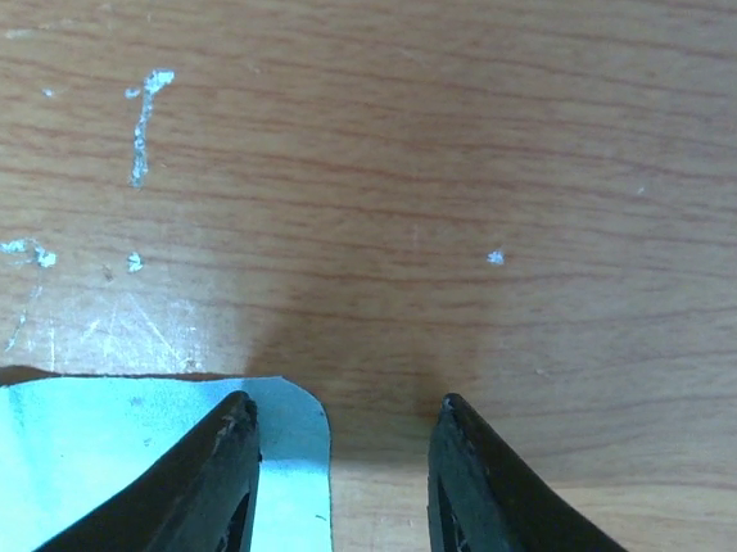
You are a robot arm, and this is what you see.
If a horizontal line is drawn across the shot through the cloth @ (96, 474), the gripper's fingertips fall above it.
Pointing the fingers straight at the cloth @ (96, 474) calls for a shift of 5.1 centimetres left and 1.6 centimetres down.
